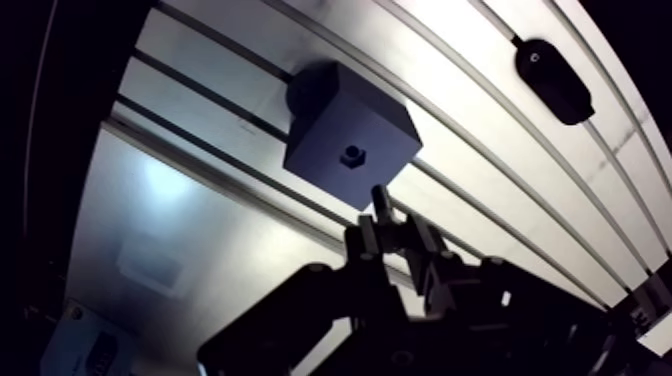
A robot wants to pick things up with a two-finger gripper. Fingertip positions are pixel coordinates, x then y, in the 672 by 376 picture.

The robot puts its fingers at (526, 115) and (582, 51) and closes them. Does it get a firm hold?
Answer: Yes

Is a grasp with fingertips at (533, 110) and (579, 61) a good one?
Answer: Yes

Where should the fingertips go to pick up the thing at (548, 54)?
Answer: [[531, 106], [575, 57]]

